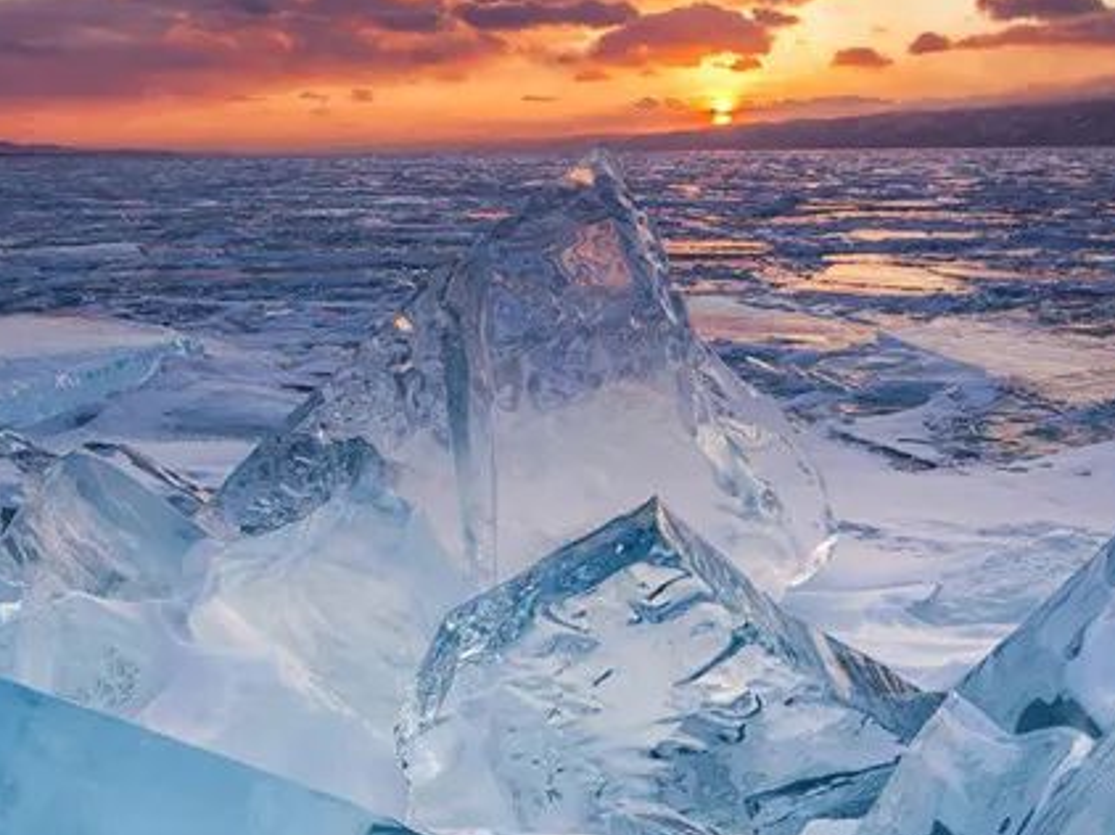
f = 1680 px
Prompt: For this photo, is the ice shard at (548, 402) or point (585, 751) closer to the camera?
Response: Point (585, 751) is the nearer one.

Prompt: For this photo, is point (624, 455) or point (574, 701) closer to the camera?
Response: Point (574, 701) is the nearer one.

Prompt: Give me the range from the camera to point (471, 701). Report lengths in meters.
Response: The depth is 1.7 m.

